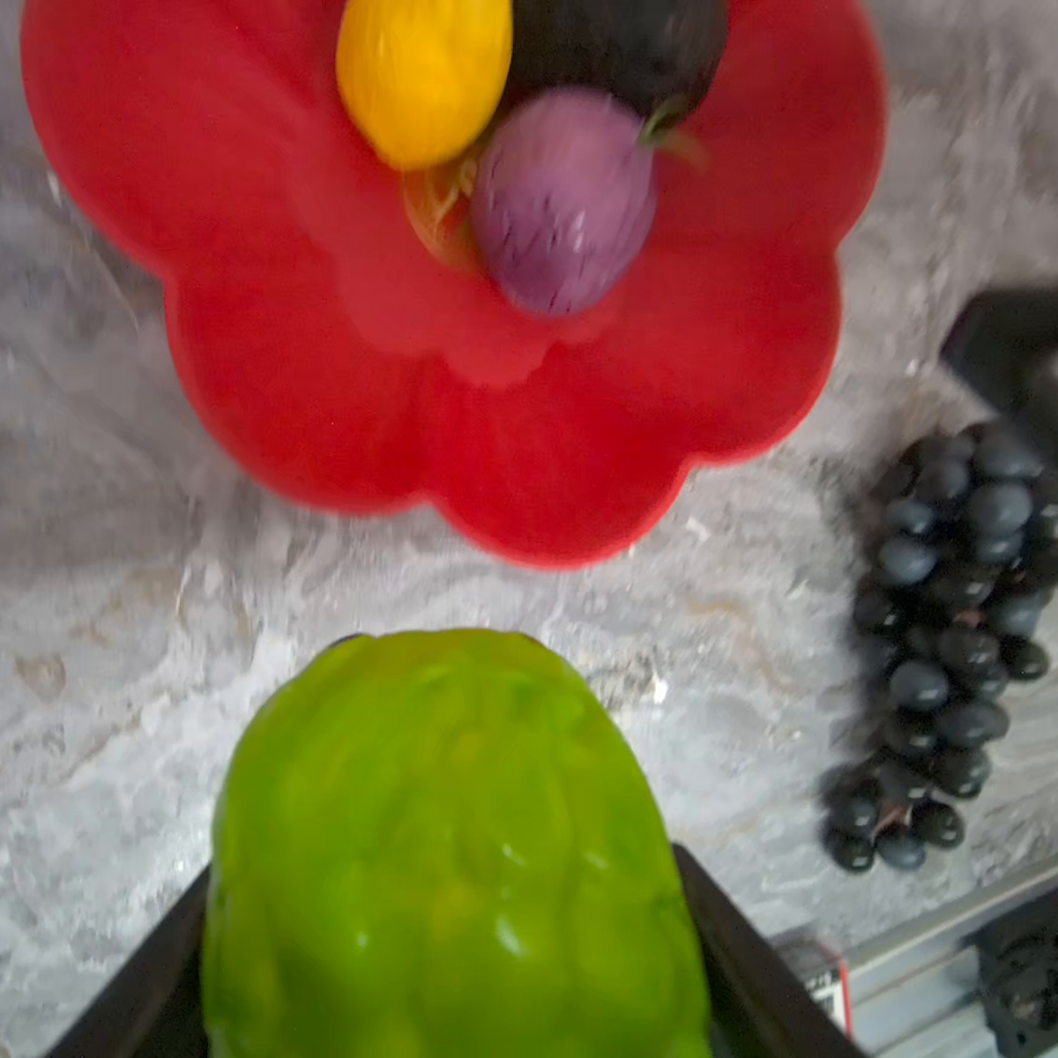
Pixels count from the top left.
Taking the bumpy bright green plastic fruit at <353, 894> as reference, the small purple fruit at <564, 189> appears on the right side in the photo.
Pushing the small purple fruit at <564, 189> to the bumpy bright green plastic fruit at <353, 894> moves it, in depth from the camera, closer
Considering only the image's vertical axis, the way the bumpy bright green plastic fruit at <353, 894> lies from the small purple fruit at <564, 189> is down.
